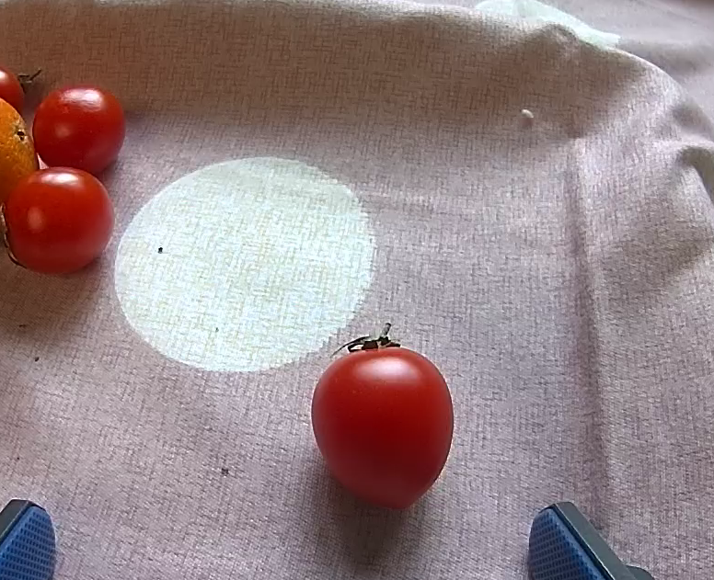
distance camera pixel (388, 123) Pixel (388, 123) has a depth from the camera of 16.6cm.
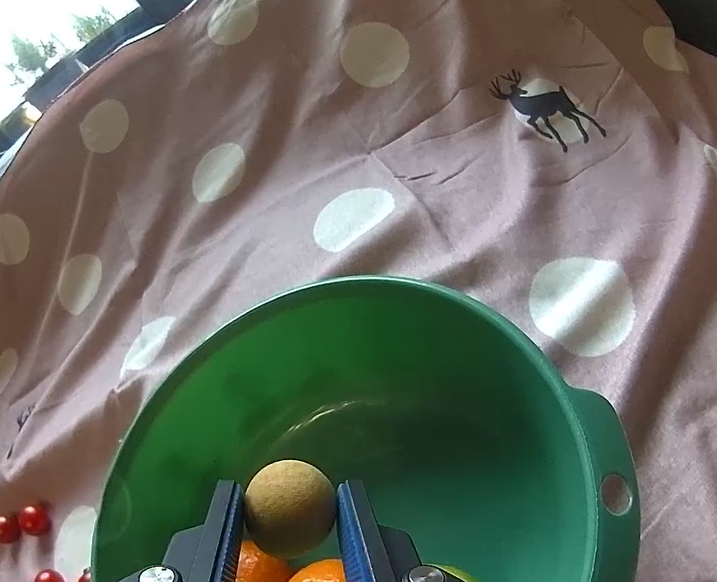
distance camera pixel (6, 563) Pixel (6, 563) has a depth from the camera of 25.7cm.
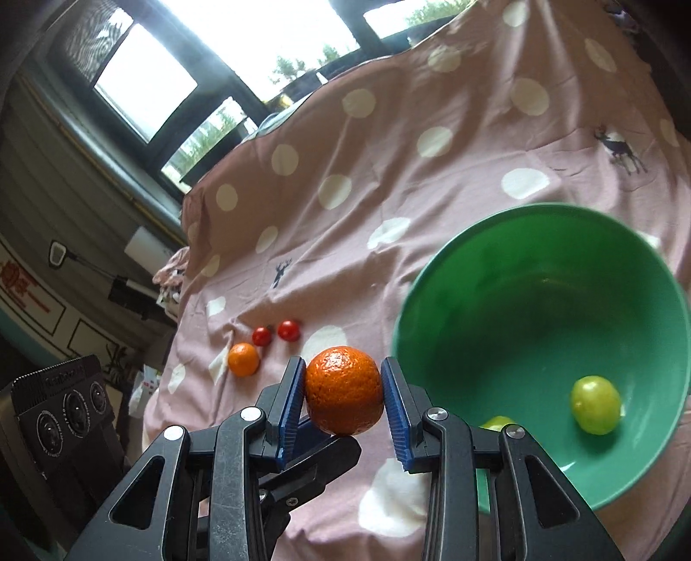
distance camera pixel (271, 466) Pixel (271, 466) has a depth from the camera of 6.3cm.
